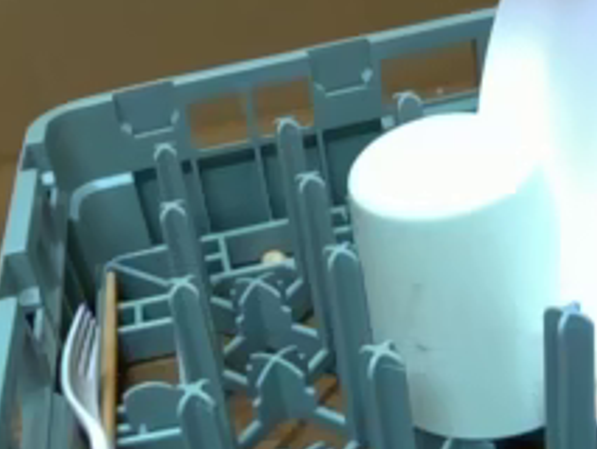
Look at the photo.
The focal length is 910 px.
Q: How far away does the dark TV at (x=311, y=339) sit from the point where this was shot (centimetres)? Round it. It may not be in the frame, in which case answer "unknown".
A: unknown
Q: How far back from the lens is the spot at pixel (x=231, y=380) (centimetres)? Round it.
A: about 38 centimetres
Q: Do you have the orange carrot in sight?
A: no
Q: Distance of the pegs at (x=573, y=388) from the lens (centimetres)? Round it. It may not be in the frame, in which case answer "unknown".
A: about 27 centimetres
